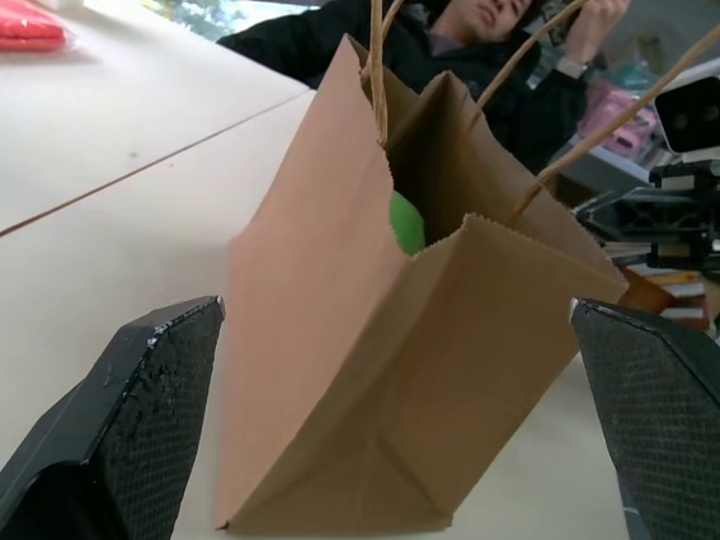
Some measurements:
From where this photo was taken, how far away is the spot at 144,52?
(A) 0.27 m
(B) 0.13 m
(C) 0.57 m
C
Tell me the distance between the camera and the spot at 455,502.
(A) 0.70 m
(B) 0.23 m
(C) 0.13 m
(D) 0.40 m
B
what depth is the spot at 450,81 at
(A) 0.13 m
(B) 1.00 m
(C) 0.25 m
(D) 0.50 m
C
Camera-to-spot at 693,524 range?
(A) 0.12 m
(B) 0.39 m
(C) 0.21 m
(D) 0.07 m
D
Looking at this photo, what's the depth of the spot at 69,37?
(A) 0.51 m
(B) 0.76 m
A
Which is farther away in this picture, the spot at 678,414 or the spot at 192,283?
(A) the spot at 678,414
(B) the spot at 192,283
B
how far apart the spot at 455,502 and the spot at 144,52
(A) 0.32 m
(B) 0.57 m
B
